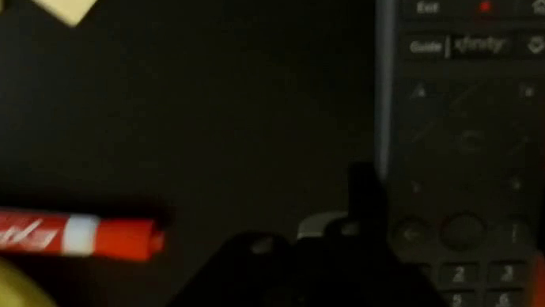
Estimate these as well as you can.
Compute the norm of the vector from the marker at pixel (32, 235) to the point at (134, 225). About 43 millimeters
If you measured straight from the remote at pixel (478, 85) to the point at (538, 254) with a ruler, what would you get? About 52 millimeters
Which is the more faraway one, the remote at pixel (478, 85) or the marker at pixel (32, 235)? The marker
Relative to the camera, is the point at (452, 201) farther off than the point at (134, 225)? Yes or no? No
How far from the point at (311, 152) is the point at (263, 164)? About 23 millimeters
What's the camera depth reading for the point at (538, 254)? About 153 millimeters
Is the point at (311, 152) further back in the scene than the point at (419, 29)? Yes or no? Yes
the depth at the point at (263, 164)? About 275 millimeters
